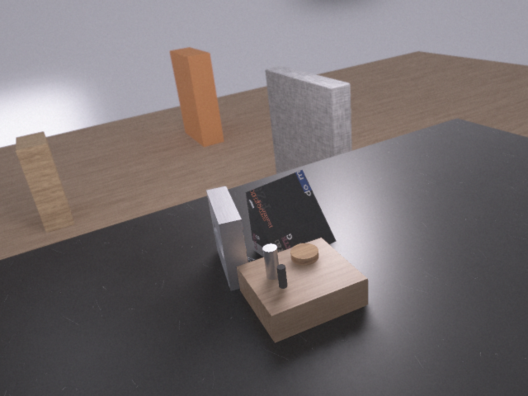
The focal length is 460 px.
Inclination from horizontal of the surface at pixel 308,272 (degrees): 0
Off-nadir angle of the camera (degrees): 63
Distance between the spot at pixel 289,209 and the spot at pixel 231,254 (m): 0.110
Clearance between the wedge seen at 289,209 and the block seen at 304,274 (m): 0.011
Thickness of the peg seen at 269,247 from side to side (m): 0.014
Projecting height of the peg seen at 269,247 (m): 0.035
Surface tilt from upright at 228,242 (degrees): 0
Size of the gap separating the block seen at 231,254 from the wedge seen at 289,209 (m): 0.020
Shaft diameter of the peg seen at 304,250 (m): 0.031
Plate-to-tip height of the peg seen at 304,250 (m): 0.008
